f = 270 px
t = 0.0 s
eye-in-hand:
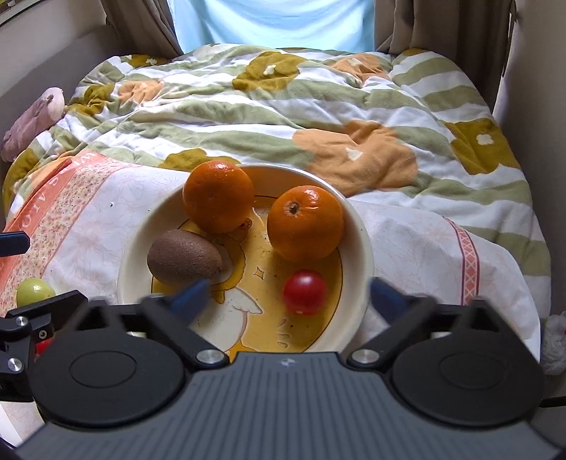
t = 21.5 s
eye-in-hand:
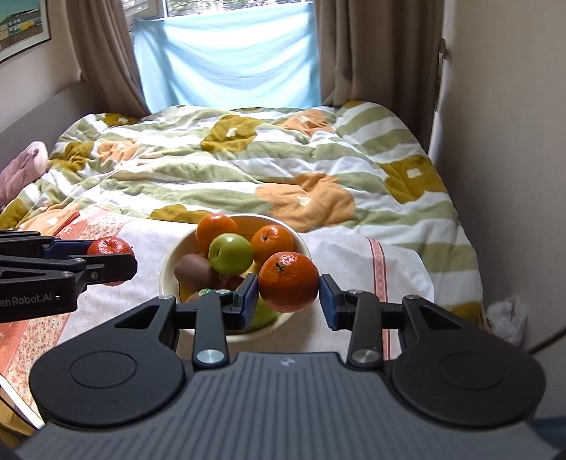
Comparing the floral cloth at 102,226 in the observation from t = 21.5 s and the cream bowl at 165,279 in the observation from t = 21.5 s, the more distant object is the floral cloth.
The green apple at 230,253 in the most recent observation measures 5.6 cm across.
